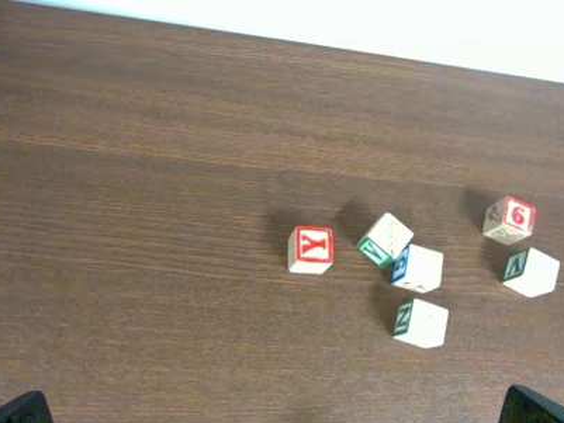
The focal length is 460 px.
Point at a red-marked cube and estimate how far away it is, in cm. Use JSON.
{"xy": [311, 241], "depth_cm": 36.5}
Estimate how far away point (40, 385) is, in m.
0.324
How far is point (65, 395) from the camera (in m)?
0.326
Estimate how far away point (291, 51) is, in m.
0.459
